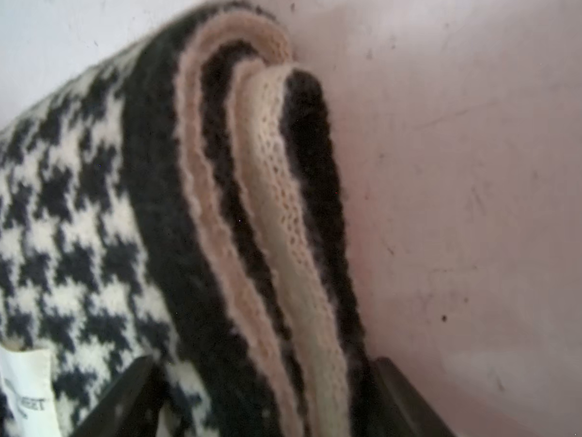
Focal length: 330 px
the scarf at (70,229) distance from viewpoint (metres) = 0.092
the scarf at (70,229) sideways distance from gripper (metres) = left 0.057
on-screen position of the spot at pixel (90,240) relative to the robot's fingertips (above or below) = above
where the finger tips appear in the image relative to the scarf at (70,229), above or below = below
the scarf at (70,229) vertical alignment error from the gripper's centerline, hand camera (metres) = up 0.038
